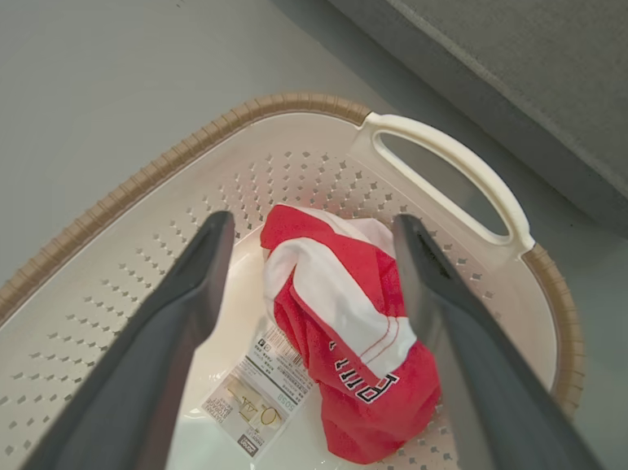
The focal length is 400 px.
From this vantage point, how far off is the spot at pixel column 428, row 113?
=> approx. 0.414 metres
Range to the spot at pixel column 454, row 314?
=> approx. 0.079 metres
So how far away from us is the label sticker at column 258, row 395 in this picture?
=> approx. 0.315 metres
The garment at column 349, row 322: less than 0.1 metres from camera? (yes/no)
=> no
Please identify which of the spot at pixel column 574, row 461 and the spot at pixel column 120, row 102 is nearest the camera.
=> the spot at pixel column 574, row 461
